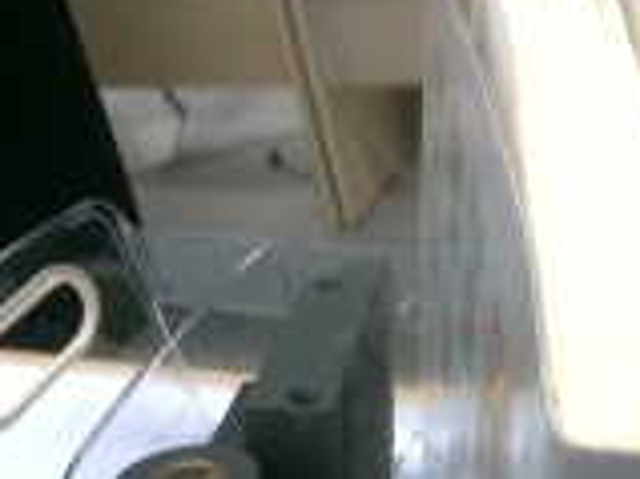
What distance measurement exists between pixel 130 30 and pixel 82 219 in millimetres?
1563

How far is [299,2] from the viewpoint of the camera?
165.2cm

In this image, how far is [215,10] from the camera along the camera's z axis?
175.6 cm

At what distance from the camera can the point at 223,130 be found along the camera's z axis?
247.6 centimetres

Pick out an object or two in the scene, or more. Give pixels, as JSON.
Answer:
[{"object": "book", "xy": [609, 332]}]

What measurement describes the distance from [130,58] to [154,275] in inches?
62.54

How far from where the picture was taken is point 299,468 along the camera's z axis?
0.07 m

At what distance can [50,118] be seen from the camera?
5.040ft

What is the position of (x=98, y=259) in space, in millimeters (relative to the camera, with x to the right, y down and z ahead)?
(-95, 9, 402)

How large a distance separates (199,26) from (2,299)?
1.51 meters

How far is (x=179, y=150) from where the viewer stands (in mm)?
2447

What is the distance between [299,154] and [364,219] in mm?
417

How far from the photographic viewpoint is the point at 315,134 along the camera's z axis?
1.80m

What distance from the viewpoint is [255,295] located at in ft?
1.27

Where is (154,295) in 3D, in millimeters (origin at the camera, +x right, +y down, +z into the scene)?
(-75, 27, 425)

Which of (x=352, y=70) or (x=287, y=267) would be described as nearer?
(x=287, y=267)
